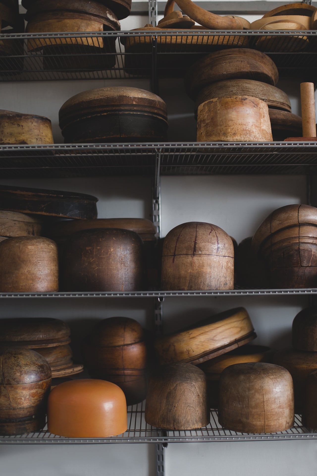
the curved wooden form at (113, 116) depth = 4.7ft
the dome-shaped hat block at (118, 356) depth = 4.8ft
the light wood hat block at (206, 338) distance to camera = 4.8ft
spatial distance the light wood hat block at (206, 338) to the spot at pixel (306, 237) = 1.2ft
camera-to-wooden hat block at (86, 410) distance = 4.2ft
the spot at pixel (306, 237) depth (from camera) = 4.6ft
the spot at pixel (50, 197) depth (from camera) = 5.0ft
